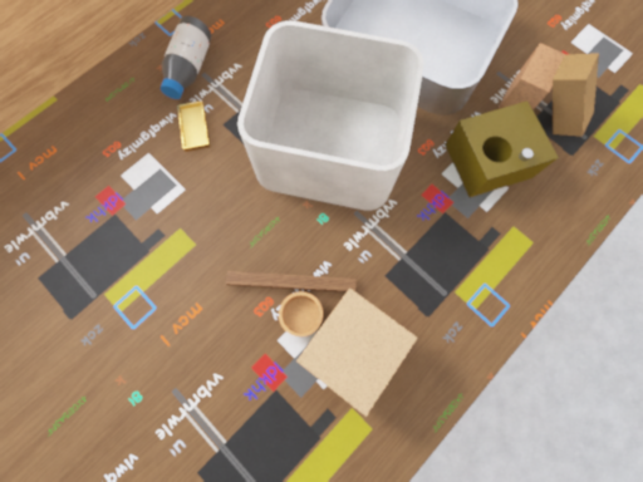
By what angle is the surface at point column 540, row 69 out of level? ~0 degrees
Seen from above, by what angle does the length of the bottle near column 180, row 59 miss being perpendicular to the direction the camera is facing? ~77 degrees
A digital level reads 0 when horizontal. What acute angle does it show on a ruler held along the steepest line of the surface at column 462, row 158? ~90 degrees
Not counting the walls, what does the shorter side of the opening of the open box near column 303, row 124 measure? ~6.6 inches
